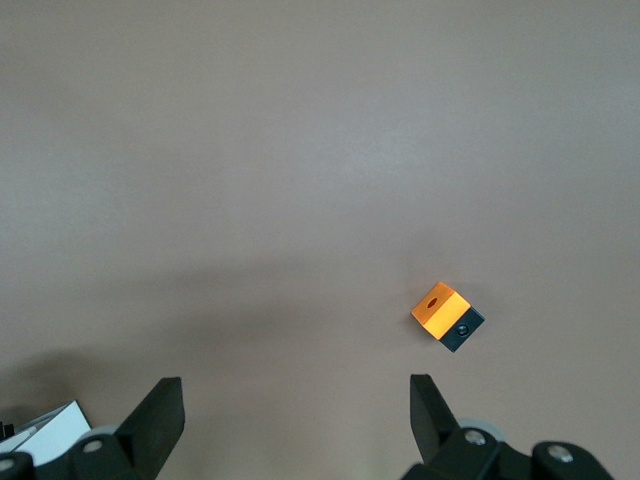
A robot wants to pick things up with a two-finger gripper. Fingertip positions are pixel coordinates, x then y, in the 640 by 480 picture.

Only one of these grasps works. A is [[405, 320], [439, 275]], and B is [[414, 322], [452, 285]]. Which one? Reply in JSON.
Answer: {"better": "B", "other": "slips"}

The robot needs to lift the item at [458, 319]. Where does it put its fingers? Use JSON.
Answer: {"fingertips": [[432, 340], [464, 293]]}

